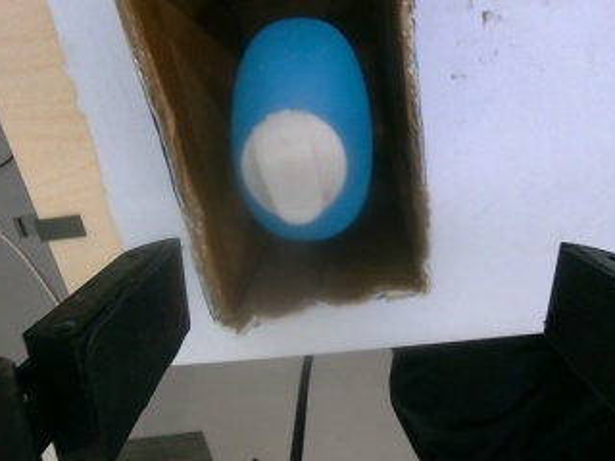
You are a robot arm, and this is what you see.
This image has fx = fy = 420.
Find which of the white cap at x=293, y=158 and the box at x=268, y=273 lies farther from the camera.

box

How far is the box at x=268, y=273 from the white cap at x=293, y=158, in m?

0.107

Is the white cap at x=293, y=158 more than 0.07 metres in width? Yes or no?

No

